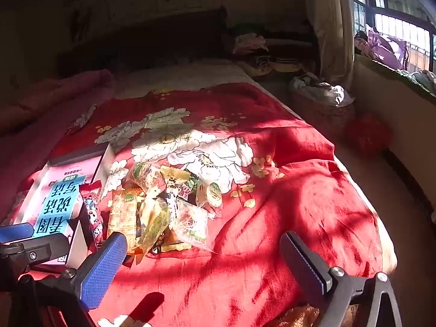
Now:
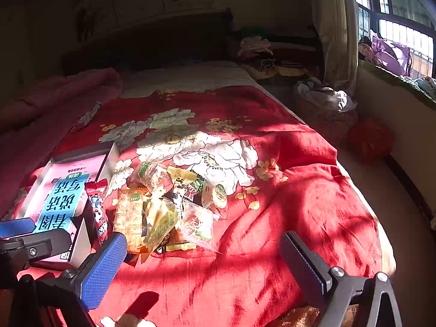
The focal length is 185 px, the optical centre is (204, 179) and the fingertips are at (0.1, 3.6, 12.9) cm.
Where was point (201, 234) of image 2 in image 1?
[195, 234]
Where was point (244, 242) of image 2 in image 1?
[240, 241]
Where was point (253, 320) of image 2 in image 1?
[250, 321]
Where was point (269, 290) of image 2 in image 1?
[266, 289]
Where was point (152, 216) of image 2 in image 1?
[145, 217]
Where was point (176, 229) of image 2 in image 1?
[170, 229]
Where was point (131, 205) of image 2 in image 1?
[125, 206]
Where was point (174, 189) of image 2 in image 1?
[168, 188]
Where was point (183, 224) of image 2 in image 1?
[176, 224]
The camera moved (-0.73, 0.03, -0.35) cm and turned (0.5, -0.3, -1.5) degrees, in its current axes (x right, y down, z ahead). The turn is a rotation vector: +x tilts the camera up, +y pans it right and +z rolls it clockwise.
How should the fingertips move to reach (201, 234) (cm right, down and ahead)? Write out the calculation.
In image 1: (195, 234)
Lens distortion: small
Without the rotation = (195, 234) rotated by (-0.5, 0.3, 1.5) degrees = (194, 236)
Parallax in x = 194 - 201 = -7 px, too small to triangulate
Depth ≈ 20.6 cm
Right of the camera ≈ -0.4 cm
Down from the camera ≈ 6.4 cm
From the fingertips = (right, down, depth) - fingertips = (-0.4, 6.4, 20.6) - (0.1, 3.6, 12.9) = (-0.5, 2.8, 7.7) cm
If I closed now, would that point be between the fingertips? no
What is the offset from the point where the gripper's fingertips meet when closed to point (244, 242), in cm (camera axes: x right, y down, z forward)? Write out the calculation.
In image 1: (240, 241)
Lens distortion: small
Without the rotation = (240, 241) rotated by (-0.5, 0.3, 1.5) degrees = (239, 244)
Parallax in x = 239 - 244 = -5 px, too small to triangulate
Depth ≈ 20.7 cm
Right of the camera ≈ 4.7 cm
Down from the camera ≈ 7.5 cm
From the fingertips = (right, down, depth) - fingertips = (4.7, 7.5, 20.7) - (0.1, 3.6, 12.9) = (4.6, 3.9, 7.8) cm
If I closed now, would that point be between the fingertips? no
